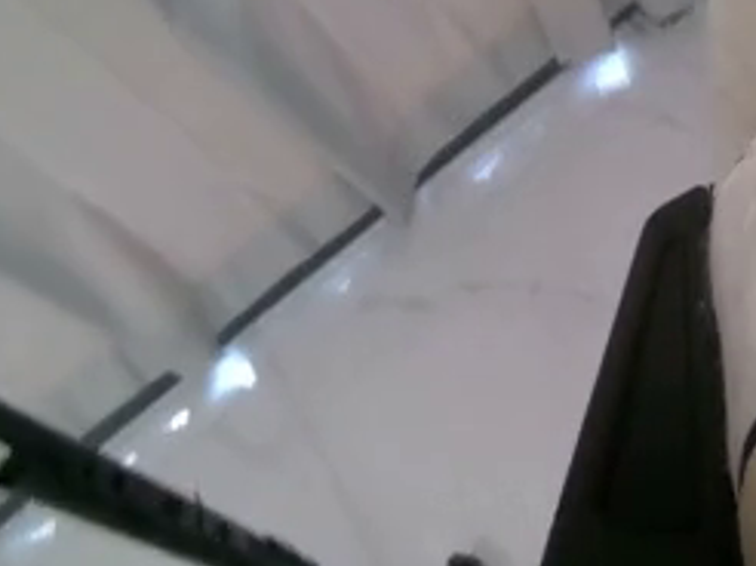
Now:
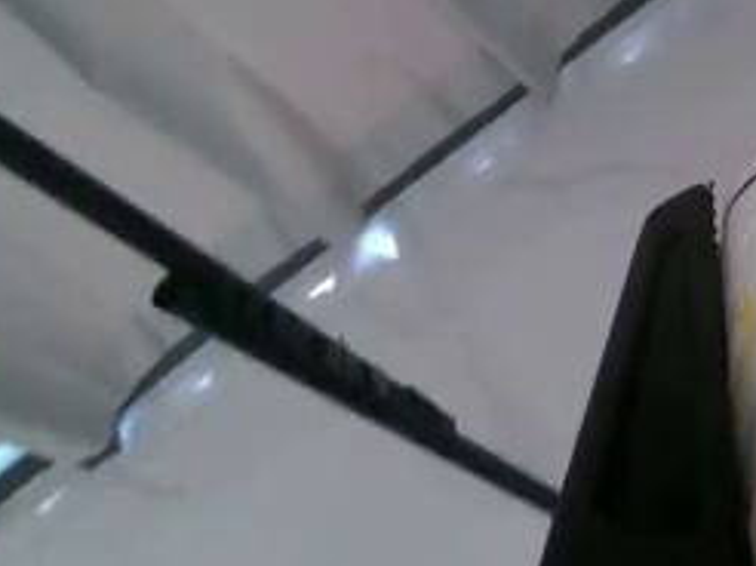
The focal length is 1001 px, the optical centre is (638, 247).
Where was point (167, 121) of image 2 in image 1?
[4, 262]
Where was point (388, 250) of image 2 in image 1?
[246, 380]
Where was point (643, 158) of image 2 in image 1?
[502, 276]
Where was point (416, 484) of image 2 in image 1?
out of view
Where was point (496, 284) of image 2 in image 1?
[358, 410]
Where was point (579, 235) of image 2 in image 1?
[441, 356]
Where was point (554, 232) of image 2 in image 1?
[416, 354]
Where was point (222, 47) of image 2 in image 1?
[64, 185]
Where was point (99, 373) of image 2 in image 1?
out of view
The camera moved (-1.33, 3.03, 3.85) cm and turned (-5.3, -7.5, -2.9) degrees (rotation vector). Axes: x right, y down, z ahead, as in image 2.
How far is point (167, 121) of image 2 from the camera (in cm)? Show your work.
Match in image 1: (4, 262)
Lens distortion: too large to triangulate
Estimated depth ≈ 135.3 cm
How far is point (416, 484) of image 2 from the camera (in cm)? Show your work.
Match in image 1: out of view, so can't triangulate
Estimated depth ≈ 133.7 cm
